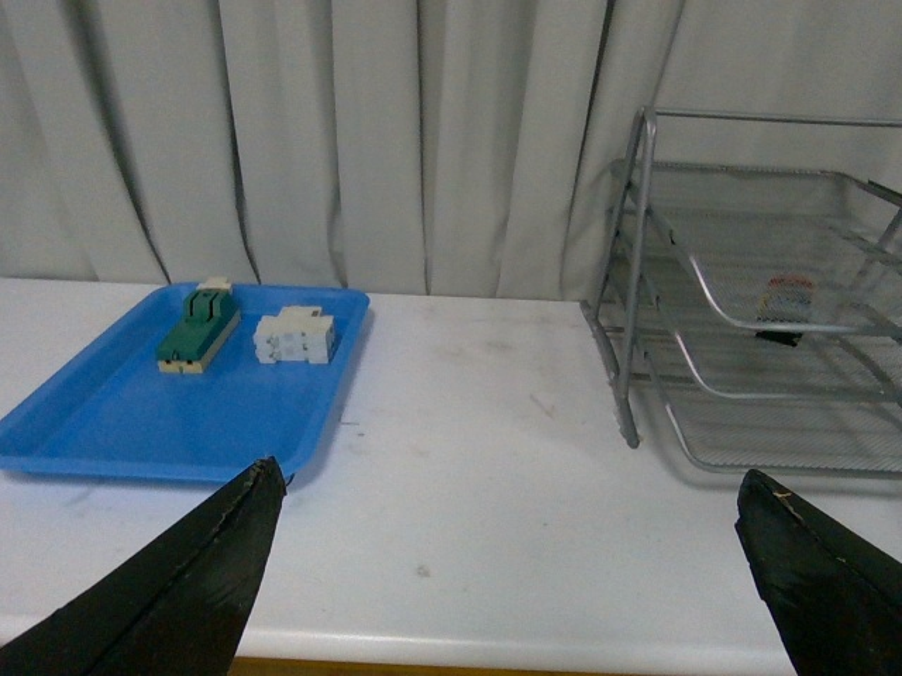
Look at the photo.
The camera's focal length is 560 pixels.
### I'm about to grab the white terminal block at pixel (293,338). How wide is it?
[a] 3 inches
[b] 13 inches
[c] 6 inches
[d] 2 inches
a

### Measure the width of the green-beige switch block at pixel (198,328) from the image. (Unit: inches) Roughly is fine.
2 inches

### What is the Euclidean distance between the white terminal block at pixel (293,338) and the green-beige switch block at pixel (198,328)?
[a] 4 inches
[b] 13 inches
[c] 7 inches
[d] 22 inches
a

